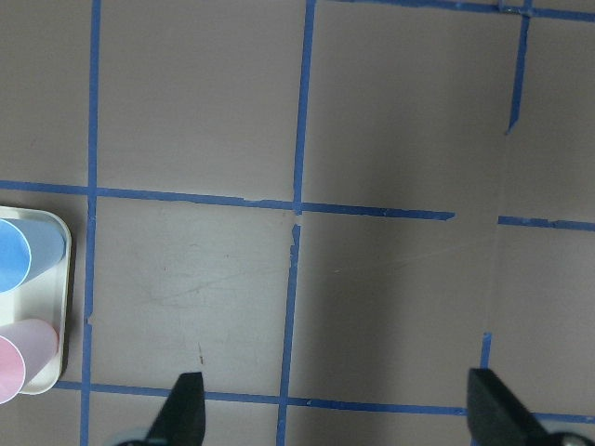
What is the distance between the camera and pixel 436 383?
53.0cm

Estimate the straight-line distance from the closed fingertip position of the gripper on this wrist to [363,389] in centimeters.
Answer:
40.3

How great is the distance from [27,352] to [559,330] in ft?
1.990

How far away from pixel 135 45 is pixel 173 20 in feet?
0.171

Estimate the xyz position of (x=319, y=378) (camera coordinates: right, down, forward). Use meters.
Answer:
(0.024, 0.189, 0.528)

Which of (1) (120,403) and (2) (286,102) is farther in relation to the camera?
(1) (120,403)

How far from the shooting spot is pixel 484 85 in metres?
0.497

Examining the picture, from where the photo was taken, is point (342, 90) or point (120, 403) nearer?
point (342, 90)

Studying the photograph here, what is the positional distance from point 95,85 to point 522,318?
57.5 cm

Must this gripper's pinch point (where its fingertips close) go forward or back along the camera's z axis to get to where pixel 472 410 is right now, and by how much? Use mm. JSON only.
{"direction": "back", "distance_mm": 19}

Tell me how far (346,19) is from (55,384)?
556mm

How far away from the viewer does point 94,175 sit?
50.4 cm

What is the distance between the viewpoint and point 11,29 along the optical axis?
0.488 metres

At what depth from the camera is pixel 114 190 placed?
506 mm

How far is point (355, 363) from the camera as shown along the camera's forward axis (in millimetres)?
527

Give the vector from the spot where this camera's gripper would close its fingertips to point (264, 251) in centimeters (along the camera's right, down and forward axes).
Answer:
(-5.5, -2.6, 35.3)

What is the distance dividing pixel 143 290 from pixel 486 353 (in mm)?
423

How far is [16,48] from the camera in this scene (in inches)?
19.29

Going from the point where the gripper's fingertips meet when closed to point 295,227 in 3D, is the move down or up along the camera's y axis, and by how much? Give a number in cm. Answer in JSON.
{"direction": "up", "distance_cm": 5.5}

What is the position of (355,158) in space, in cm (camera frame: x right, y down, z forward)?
(6.5, -7.8, 50.4)

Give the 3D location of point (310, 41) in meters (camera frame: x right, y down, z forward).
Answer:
(0.011, -0.209, 0.491)

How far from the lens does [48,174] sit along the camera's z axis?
504 millimetres

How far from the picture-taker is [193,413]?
0.131 m

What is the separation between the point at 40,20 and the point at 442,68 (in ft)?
1.511
